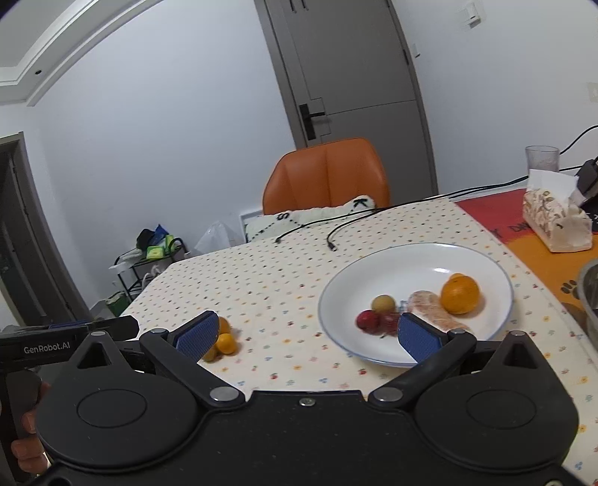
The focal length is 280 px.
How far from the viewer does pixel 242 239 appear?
1.868 m

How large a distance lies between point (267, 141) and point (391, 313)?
164.4cm

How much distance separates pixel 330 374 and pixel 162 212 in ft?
6.598

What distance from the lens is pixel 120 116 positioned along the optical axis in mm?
1580

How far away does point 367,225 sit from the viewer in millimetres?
565

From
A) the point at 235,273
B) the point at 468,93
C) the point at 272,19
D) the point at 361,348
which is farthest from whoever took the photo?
the point at 272,19

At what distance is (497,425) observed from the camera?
0.039 meters

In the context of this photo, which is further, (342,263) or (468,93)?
(468,93)

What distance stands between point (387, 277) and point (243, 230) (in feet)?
5.353

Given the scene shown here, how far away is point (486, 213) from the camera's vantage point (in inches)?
18.19

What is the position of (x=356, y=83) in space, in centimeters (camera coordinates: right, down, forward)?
(30.5, -101.9, 151.1)

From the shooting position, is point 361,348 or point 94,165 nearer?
point 361,348

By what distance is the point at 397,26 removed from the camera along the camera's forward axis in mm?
1319

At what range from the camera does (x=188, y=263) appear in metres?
0.640

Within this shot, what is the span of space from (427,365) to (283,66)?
6.021ft

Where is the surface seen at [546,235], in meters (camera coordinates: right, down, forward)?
(0.348, -0.018, 0.295)

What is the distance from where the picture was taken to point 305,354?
0.281 metres

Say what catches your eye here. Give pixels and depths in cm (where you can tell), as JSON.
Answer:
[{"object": "metal bowl", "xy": [591, 295]}, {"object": "glass", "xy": [542, 159]}, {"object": "yellowish fruit", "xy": [383, 303], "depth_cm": 28.1}, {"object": "white plate", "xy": [411, 258], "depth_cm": 34.5}, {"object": "tissue pack", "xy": [557, 221]}]
